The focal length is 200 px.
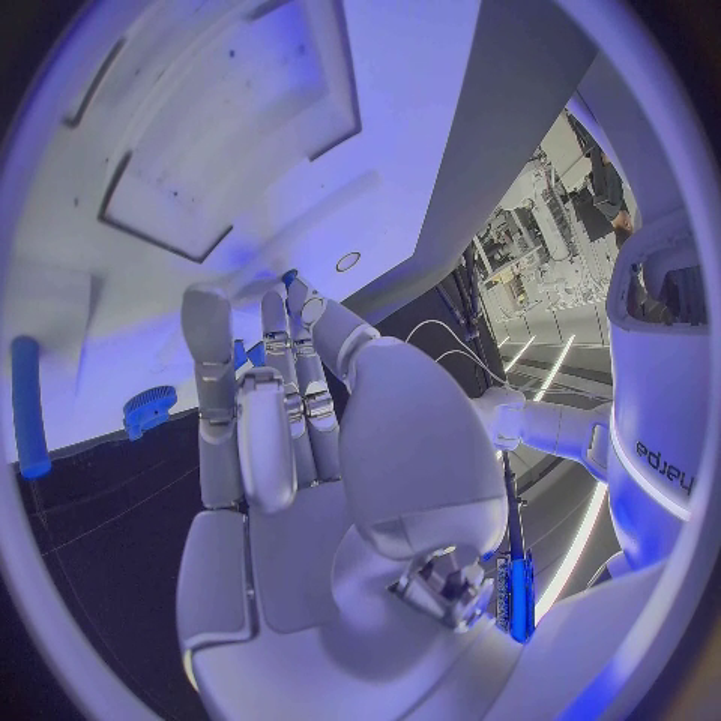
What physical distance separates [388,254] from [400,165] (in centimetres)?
10.6

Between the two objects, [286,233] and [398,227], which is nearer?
[286,233]

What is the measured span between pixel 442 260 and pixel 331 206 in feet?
1.133

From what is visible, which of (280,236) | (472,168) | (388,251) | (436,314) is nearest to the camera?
(280,236)

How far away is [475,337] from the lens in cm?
61.9

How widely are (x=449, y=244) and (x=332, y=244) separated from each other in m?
0.249

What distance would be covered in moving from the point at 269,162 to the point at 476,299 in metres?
0.686

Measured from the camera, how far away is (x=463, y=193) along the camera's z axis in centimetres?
15.4

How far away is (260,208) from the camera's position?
7.1 cm

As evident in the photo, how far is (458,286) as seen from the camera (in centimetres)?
65.9

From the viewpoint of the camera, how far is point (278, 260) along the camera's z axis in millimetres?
110

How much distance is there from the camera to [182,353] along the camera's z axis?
5.06 inches

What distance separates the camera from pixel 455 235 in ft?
0.860

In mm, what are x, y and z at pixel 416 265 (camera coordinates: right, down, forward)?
(100, -119, 298)

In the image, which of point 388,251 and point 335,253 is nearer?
point 335,253

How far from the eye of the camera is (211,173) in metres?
0.037

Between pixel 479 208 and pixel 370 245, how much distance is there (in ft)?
0.578

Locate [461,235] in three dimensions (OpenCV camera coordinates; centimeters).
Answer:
(17.4, -16.0, 27.6)

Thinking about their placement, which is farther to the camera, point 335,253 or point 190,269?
point 335,253

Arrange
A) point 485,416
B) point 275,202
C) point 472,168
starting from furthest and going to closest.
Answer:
1. point 485,416
2. point 472,168
3. point 275,202

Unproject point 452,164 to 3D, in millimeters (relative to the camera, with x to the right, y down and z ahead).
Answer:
(71, -111, 109)

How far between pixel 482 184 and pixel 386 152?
0.484 ft

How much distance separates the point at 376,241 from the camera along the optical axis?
15.9cm
